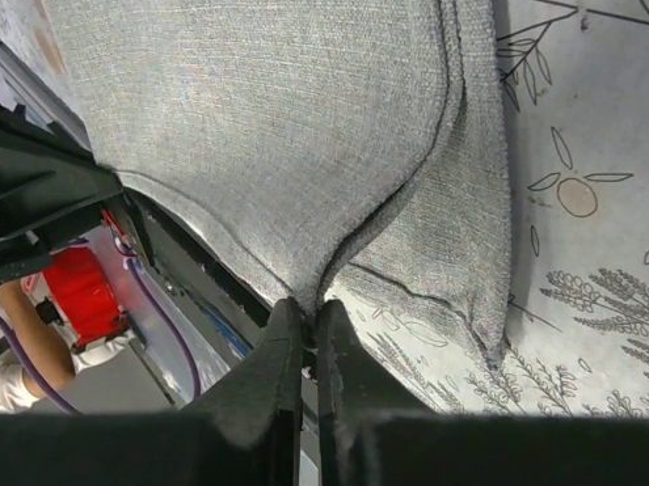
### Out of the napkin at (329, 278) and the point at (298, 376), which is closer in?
The point at (298, 376)

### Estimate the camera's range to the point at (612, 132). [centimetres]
10.6 cm

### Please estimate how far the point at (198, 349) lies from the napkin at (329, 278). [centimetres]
43.4 cm

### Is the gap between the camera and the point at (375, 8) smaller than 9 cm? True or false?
False

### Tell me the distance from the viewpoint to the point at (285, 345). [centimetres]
10.5 cm

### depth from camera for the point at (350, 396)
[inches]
3.2 in

